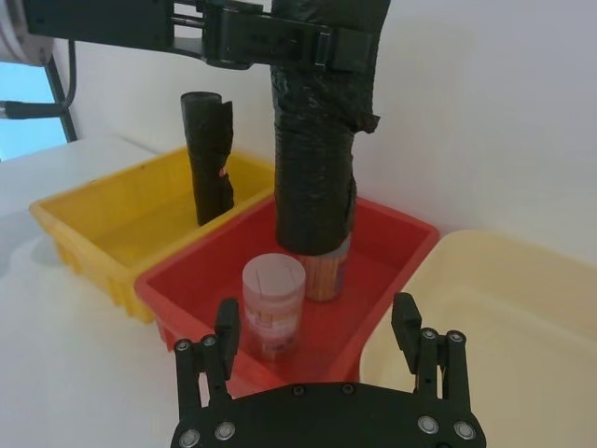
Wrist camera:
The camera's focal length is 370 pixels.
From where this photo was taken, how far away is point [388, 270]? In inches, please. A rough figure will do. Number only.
16
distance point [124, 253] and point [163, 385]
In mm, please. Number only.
192
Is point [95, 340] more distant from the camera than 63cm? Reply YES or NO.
NO
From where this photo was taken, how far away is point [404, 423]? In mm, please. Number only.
100
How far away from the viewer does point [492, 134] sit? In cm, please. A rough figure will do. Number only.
32
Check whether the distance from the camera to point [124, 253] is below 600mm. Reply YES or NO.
YES
